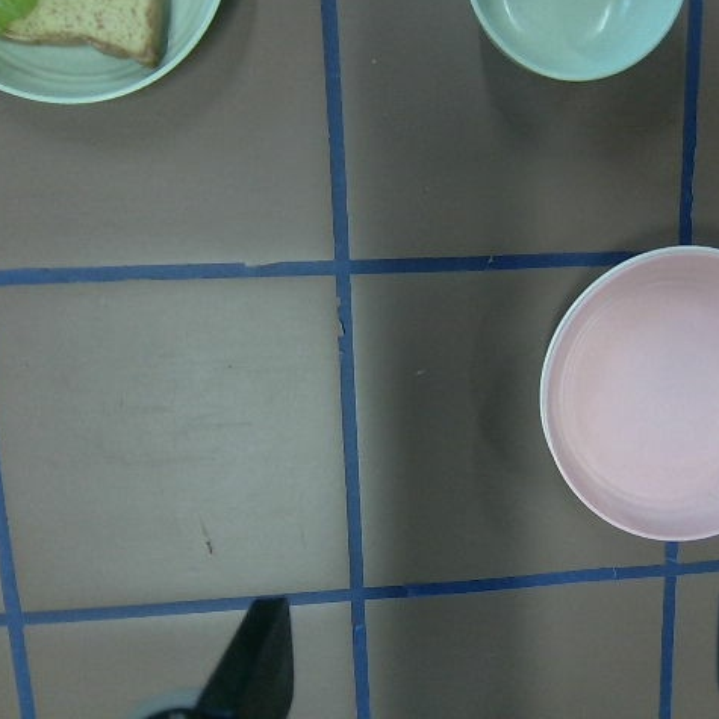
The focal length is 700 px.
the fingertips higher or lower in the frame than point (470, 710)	Higher.
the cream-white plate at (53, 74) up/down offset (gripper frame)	Up 20 centimetres.
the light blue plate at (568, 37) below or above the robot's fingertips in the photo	Above.
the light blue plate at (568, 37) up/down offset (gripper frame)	Up 23 centimetres.
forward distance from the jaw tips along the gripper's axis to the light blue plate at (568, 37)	33 centimetres.
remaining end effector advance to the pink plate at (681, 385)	35 centimetres.
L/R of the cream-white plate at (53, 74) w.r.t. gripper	Left.
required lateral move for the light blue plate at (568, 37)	Right.
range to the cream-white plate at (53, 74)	43 centimetres.
